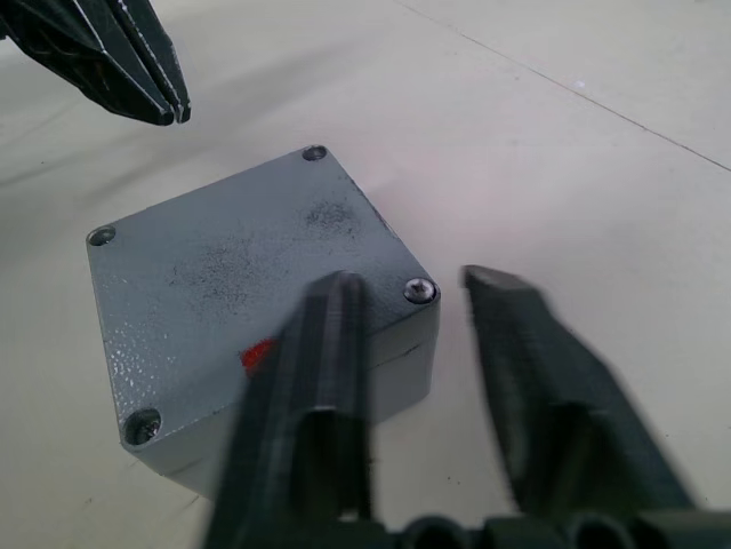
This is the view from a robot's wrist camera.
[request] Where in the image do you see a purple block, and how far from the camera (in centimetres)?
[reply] I don't see a purple block.
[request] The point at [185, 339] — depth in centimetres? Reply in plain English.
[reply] Its depth is about 9.9 cm.
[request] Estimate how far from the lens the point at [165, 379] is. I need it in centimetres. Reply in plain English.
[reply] Roughly 9.3 cm from the viewpoint.
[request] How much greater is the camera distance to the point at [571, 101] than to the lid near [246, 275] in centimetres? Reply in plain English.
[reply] Around 12.0 cm deeper.
